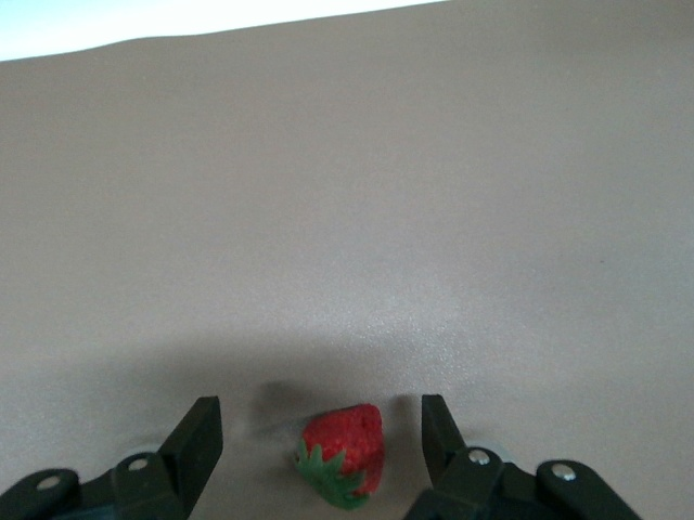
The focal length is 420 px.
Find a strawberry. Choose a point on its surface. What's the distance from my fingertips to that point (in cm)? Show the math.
Where the fingertips would meet: pixel (322, 414), depth ≈ 16.4 cm
Strawberry: pixel (341, 457), depth ≈ 14.3 cm
Ahead = object depth − fingertip depth = 14.3 − 16.4 = -2.1 cm
Right of the fingertips ≈ 0.8 cm
Down from the fingertips ≈ 0.7 cm
Distance = √(ahead² + right² + down²) = √((-2.1)² + 0.8² + 0.7²) = 2.4 cm
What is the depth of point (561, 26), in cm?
21.6
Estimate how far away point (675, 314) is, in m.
0.182
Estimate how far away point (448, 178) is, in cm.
19.3
